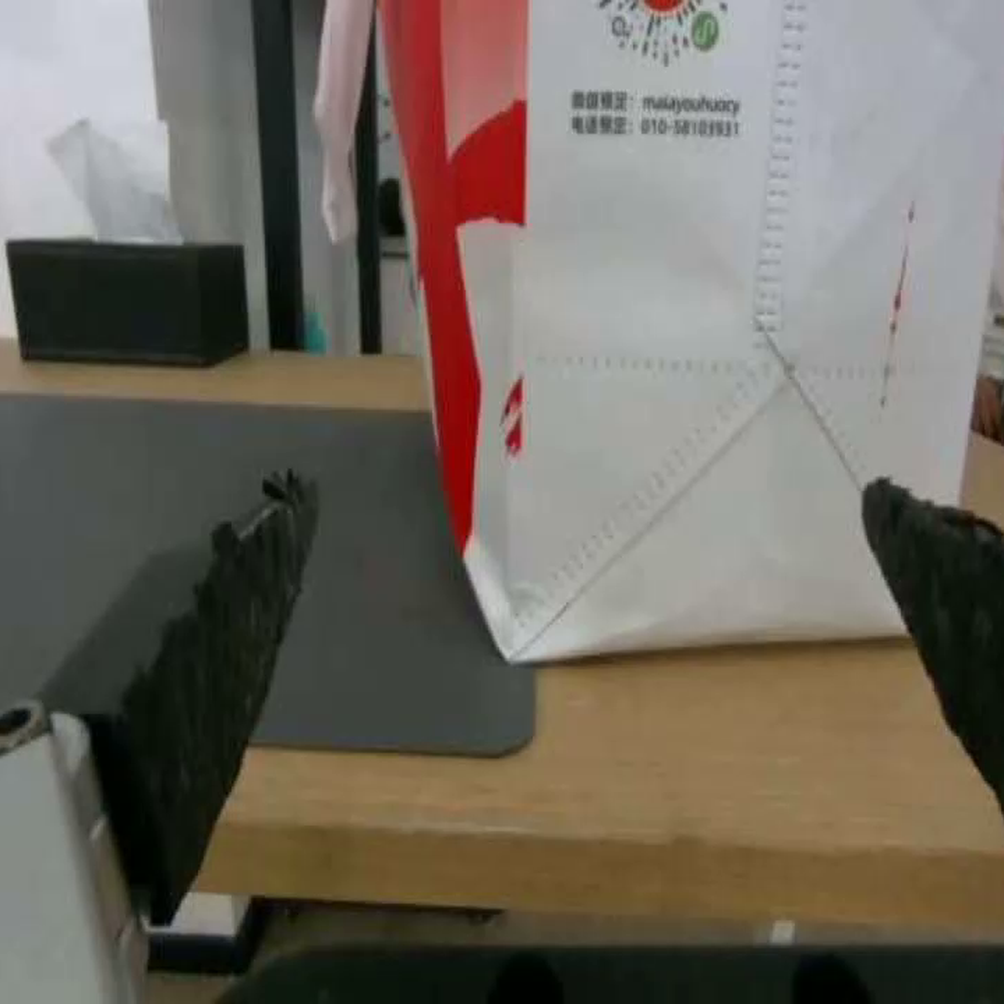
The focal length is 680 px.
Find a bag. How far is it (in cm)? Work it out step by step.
Pixel: (700, 347)
Opposite edges: (427, 331), (982, 331)
Apparent size = 982 - 427 = 555 px
Actual size ≈ 21.1 cm
Distance from the camera = focal length × actual size / apparent size = 680 × 21.1 / 555 = 25.9 cm
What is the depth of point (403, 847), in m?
0.191
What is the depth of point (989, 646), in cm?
9.4
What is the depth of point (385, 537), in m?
0.356
